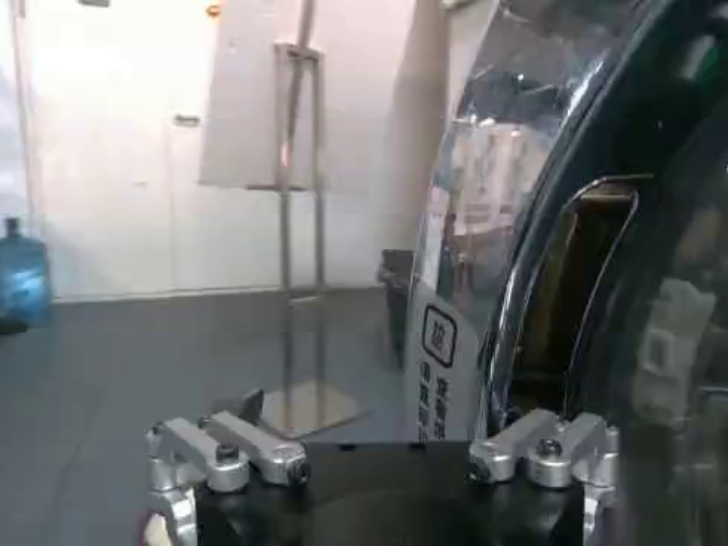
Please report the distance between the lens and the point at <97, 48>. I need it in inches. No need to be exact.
100 inches
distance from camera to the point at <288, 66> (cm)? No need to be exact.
128 centimeters
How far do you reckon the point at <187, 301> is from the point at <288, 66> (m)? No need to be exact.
1.96 meters
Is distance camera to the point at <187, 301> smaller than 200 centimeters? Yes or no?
no
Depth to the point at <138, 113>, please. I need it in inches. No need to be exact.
105 inches
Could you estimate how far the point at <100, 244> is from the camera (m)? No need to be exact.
2.71 meters
